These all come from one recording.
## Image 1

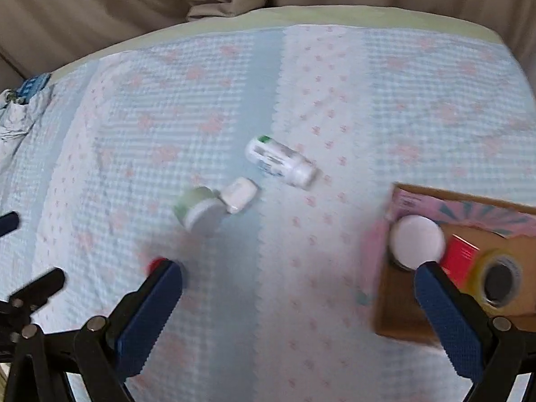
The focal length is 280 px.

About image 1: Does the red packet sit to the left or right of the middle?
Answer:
Right
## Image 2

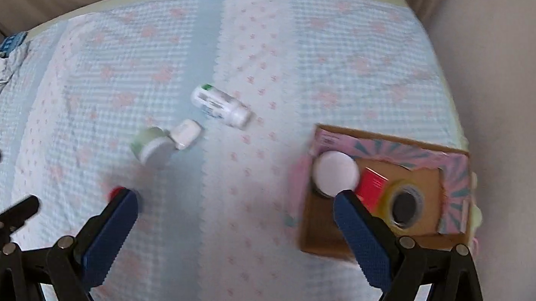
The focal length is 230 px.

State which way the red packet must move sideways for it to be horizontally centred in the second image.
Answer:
Left
